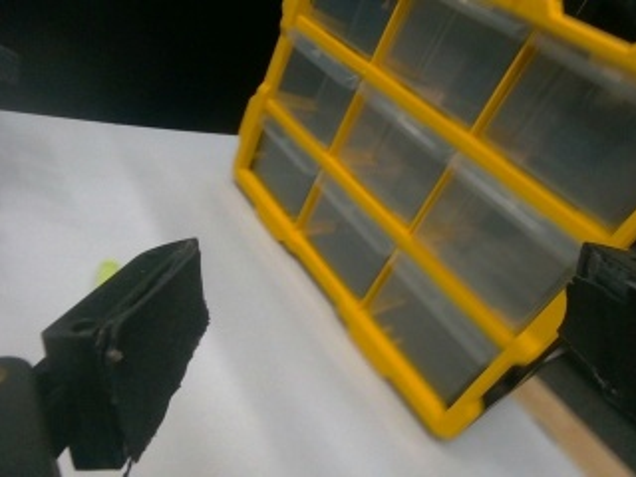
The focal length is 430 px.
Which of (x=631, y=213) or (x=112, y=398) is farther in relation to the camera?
(x=631, y=213)

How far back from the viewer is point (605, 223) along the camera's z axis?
25.8 centimetres

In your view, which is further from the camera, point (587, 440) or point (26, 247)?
point (587, 440)

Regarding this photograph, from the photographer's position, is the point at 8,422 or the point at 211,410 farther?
the point at 211,410

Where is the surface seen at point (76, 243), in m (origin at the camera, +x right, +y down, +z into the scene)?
(-0.206, 0.004, 0.379)

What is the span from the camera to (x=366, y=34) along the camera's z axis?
15.24 inches

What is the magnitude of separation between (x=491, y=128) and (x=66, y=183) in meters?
0.393

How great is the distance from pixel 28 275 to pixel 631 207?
1.371 ft

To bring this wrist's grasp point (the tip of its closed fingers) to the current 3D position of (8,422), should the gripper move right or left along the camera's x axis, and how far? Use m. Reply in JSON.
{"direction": "left", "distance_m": 0.053}

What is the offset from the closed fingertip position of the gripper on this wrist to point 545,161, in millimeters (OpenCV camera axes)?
(138, -60, 170)

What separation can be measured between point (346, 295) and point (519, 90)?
9.27 inches

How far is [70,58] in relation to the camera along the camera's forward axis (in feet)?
1.792

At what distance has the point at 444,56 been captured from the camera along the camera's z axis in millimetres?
331

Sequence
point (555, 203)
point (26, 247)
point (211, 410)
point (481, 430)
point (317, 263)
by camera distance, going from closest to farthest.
point (555, 203), point (211, 410), point (26, 247), point (481, 430), point (317, 263)

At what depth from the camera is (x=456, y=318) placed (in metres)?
0.328

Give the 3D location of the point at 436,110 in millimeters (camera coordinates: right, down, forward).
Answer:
(95, -102, 339)

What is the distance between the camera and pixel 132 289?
2.91 inches

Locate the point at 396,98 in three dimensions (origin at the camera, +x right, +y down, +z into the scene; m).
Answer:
(0.067, -0.118, 0.360)

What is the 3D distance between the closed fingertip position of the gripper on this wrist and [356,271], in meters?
0.308

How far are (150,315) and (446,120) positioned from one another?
0.994ft

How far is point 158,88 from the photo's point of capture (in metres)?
0.635

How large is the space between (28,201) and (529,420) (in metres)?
0.514

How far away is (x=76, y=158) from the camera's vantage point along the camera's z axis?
1.543ft

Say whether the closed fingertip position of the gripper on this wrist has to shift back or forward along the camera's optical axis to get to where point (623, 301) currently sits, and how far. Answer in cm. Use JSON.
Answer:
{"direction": "back", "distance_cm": 3.6}

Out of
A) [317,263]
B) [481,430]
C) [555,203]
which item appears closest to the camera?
[555,203]

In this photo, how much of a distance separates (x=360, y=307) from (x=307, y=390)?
98mm

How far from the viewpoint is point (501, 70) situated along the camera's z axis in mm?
297
